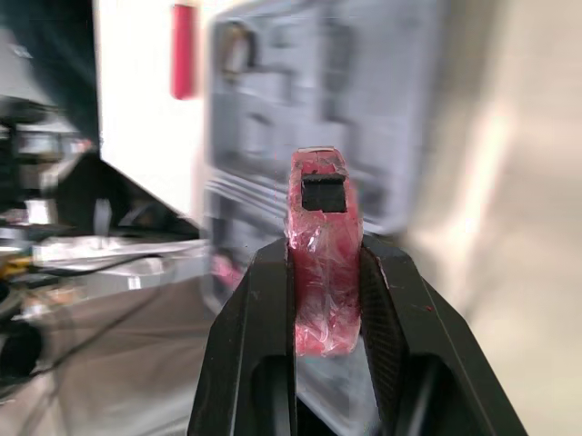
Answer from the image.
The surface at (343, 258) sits 8.3 centimeters from the camera.
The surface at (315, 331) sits 8.6 centimeters from the camera.
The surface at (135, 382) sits 58.7 centimeters from the camera.
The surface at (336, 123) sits 19.8 centimeters from the camera.
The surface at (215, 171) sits 29.9 centimeters from the camera.
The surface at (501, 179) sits 13.9 centimeters from the camera.
